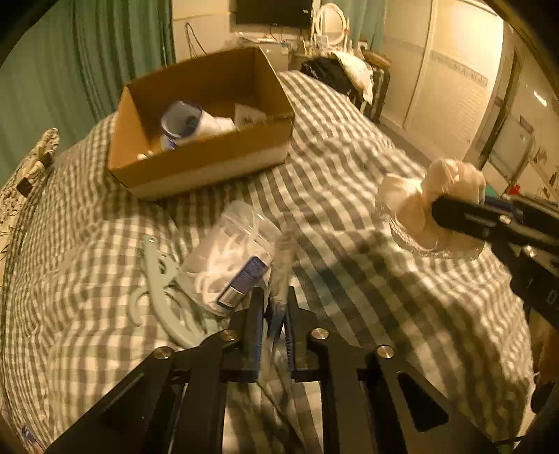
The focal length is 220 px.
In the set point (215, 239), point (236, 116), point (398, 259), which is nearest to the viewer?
point (398, 259)

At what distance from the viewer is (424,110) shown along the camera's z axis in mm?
1425

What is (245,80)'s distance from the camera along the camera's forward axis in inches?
11.25

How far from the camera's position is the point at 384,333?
10.9cm

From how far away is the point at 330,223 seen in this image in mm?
183

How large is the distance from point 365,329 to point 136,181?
0.842 ft

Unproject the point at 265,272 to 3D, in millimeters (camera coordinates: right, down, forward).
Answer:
(-5, 27, 172)

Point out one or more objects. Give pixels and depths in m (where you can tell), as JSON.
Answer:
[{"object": "cloth", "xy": [426, 206], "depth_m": 0.098}, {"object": "open cardboard box", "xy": [206, 164], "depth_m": 0.220}, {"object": "pale green hanger", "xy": [157, 279]}]

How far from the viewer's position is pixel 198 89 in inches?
10.86

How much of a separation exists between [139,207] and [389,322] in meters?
0.28

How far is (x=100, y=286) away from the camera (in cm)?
13.7

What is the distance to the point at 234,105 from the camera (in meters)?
0.31

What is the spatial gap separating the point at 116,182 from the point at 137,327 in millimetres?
218

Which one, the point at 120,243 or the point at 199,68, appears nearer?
the point at 120,243

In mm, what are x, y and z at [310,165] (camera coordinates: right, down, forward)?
(47, -86, 239)

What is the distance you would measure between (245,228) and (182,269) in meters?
0.07

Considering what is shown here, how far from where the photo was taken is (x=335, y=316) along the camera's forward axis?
0.13m

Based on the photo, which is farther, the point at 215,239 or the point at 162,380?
the point at 215,239
